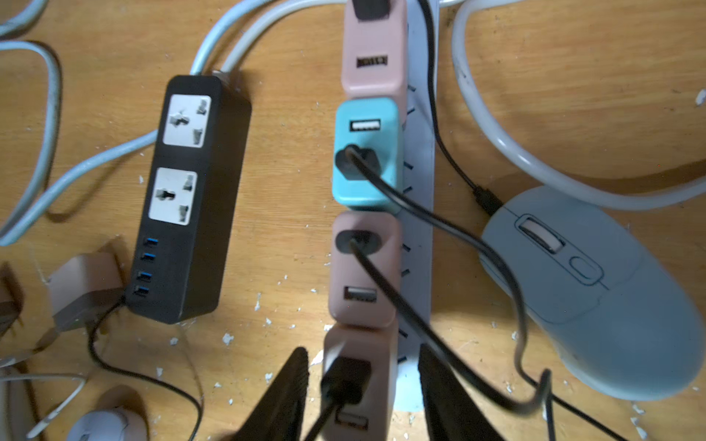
For the TCP to aim directly at the teal adapter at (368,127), the required in-plane correction is 0 centimeters left and 7 centimeters up.
